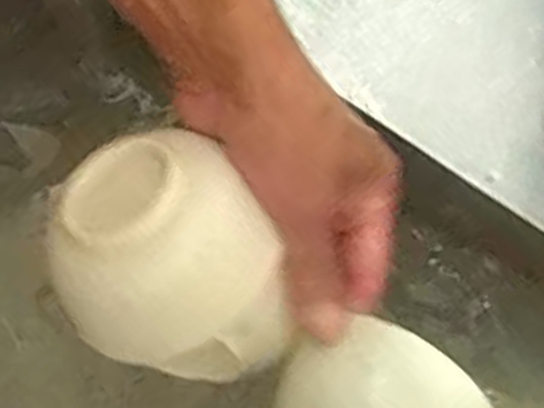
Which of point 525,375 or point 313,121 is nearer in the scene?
point 313,121

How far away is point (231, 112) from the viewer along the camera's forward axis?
39.4 centimetres

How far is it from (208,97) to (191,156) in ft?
0.09

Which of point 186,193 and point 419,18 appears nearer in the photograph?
point 186,193

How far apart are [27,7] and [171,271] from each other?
24.6 cm

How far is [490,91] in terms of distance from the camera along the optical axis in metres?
0.46

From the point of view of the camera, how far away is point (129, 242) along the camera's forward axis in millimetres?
395

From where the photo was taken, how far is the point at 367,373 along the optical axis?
0.41m

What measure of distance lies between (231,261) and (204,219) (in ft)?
0.07

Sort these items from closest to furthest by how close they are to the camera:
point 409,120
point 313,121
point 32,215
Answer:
point 313,121 → point 409,120 → point 32,215

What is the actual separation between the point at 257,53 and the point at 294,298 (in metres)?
0.11

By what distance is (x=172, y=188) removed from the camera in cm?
39.7

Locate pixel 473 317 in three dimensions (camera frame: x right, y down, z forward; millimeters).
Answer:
(108, 61, 493)

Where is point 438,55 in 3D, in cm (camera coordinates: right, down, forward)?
(8.6, -7.7, 47.0)

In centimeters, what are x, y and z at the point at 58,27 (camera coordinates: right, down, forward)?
(-13.0, -10.8, 56.4)

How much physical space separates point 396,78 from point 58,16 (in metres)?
0.22

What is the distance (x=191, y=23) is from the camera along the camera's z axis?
38.9 cm

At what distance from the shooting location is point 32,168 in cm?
56.3

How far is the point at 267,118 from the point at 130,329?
0.11m

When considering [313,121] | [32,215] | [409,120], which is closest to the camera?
[313,121]

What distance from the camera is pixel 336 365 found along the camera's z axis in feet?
1.34

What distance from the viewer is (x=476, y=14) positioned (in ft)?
1.57

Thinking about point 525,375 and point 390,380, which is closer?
point 390,380
